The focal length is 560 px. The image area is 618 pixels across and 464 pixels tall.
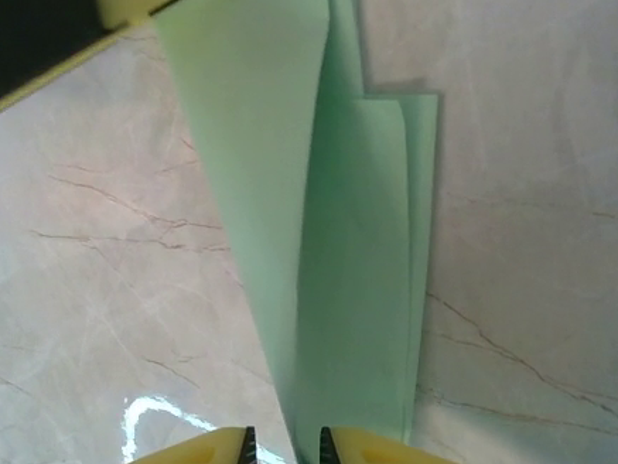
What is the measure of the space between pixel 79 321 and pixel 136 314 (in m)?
0.026

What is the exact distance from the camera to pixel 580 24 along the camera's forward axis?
0.255 ft

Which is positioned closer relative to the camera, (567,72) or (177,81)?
(567,72)

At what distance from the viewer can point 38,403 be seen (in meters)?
0.182

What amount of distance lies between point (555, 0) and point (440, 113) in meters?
0.022

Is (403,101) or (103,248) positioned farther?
(103,248)

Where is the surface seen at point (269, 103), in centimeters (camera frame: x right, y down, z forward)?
(-0.8, -2.4, 10.5)

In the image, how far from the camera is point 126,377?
0.152 metres

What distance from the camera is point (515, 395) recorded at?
0.314 ft

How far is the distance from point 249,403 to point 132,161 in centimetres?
6.3

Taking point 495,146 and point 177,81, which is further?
point 177,81

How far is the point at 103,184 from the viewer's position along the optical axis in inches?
5.36

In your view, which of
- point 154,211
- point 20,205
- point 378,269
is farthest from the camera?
point 20,205

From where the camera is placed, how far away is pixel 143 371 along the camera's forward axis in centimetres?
14.8

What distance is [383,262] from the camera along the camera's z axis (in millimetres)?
101

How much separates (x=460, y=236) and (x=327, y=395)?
4.5 cm

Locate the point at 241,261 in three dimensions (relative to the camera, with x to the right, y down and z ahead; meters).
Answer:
(-0.015, 0.006, 0.119)

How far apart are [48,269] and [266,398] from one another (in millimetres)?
79

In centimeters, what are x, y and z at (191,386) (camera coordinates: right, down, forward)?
(-3.0, 3.9, 13.9)

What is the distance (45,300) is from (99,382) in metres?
0.030

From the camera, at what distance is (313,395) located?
117 millimetres

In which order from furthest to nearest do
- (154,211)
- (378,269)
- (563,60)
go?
(154,211)
(378,269)
(563,60)

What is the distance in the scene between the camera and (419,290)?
0.100 metres
